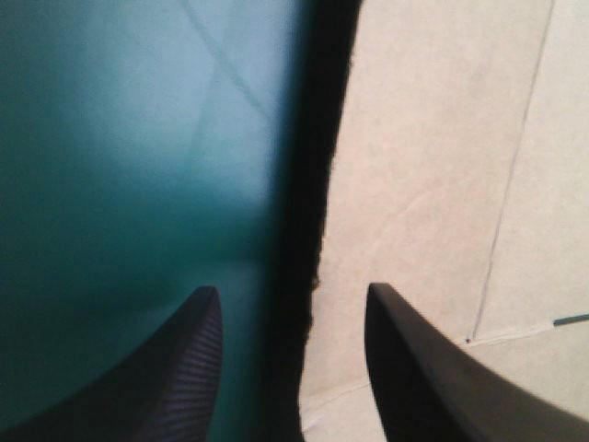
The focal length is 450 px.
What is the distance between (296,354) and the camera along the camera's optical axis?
0.540 feet

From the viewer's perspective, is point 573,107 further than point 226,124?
Yes

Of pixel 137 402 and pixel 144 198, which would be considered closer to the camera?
pixel 137 402

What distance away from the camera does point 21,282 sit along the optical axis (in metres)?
0.117

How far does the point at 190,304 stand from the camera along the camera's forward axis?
10.4cm

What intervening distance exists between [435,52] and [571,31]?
0.229 ft

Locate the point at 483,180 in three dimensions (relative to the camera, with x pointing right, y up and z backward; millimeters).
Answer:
(77, 7, -183)

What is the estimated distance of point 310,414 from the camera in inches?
6.78

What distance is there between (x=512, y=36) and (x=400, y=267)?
3.70 inches

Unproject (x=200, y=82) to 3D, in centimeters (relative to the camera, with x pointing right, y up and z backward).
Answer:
(-2.4, 3.1, -12.2)

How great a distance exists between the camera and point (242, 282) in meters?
0.146

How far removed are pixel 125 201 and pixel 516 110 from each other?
14.9 centimetres

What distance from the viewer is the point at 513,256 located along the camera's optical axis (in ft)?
0.679

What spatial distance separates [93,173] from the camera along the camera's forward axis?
0.385 ft

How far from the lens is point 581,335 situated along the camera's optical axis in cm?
25.7

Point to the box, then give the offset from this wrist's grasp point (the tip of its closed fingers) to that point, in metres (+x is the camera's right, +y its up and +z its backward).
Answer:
(433, 185), offset (0.052, 0.036, -0.050)
